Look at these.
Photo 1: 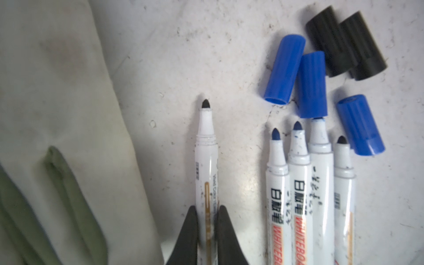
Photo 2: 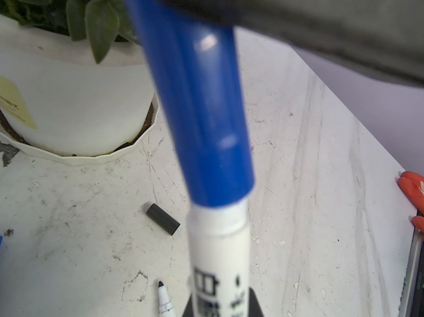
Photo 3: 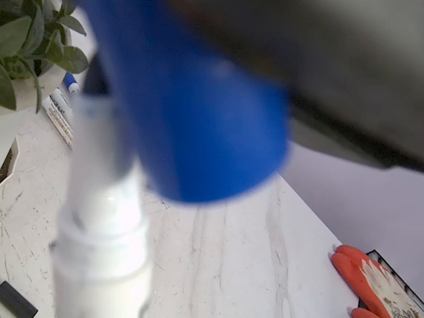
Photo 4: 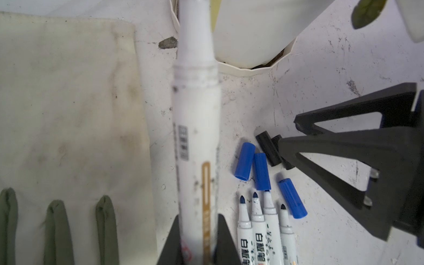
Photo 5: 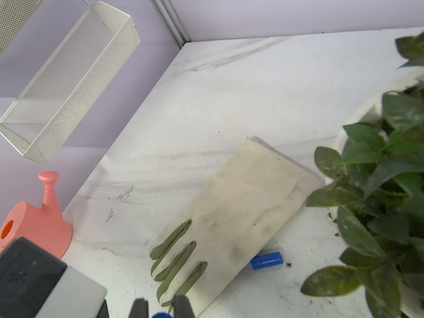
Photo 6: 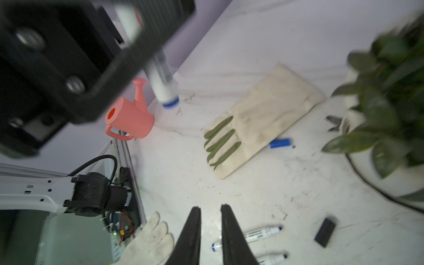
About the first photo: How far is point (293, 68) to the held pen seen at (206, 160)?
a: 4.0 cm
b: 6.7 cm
b
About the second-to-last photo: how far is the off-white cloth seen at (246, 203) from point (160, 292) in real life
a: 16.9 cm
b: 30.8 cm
a
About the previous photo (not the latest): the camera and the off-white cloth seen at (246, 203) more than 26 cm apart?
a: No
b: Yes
b
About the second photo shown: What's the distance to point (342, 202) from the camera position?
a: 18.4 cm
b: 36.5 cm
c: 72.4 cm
b
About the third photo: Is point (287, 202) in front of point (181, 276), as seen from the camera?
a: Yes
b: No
b
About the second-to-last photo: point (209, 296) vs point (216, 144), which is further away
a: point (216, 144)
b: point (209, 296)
a
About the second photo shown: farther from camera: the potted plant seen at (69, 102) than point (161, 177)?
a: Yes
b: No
b
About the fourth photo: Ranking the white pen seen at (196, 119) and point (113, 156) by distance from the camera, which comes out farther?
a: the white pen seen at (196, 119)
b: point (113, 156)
b
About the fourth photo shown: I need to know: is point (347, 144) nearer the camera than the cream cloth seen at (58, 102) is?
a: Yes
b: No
a
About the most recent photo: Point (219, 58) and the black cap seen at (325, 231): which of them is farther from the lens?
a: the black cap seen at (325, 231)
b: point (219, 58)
b
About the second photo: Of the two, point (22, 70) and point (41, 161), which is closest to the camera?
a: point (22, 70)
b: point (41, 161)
a
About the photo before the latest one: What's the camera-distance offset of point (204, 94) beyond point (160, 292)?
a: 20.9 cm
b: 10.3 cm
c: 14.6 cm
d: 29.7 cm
a
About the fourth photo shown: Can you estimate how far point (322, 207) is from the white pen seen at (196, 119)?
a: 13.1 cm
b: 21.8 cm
b
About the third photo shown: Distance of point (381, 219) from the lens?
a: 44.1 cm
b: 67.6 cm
b
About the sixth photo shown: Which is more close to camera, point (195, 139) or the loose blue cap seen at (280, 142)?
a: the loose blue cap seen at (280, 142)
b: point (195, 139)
a
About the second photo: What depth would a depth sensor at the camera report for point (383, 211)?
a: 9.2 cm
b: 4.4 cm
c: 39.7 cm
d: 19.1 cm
c
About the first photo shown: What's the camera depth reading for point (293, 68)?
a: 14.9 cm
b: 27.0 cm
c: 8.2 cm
c
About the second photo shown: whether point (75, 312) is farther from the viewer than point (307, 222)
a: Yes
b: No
b
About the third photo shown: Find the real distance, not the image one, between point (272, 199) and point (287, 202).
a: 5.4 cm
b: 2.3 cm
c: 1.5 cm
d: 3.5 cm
d
